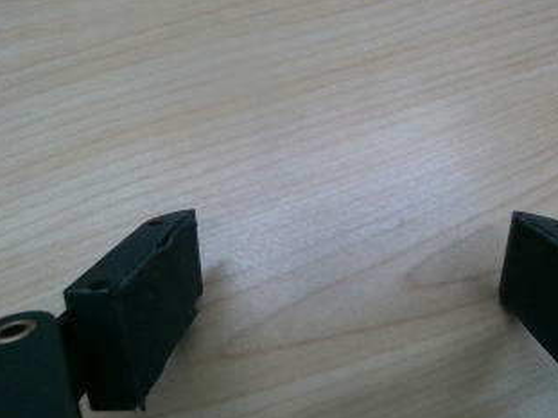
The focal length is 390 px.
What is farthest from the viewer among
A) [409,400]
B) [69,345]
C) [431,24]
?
[431,24]

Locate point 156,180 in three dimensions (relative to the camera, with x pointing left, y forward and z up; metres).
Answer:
(0.037, 0.123, 0.009)

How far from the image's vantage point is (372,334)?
96 millimetres

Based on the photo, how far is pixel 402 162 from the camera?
11.9 centimetres

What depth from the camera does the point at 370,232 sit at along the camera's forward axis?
0.109m

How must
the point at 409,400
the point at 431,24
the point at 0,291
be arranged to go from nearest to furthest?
1. the point at 409,400
2. the point at 0,291
3. the point at 431,24

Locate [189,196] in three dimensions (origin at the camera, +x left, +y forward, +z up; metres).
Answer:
(0.026, 0.119, 0.004)

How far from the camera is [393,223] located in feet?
0.358

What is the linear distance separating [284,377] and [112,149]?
0.088 m

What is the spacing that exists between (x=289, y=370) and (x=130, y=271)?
0.156 ft

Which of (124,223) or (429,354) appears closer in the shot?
(429,354)

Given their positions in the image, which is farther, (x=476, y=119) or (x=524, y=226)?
(x=476, y=119)

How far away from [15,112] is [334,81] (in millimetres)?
110

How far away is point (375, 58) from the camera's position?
5.53 inches

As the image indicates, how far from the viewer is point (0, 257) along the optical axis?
0.376ft

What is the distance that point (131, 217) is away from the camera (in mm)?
117

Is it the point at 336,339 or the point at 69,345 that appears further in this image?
the point at 336,339

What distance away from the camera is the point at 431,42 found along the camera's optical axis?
143mm

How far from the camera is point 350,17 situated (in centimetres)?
15.3

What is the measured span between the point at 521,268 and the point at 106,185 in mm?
115

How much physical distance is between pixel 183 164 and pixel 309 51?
0.064 meters

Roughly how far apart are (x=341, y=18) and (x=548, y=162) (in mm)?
93

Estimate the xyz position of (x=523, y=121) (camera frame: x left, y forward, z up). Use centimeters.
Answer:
(-8.1, 12.2, 2.9)
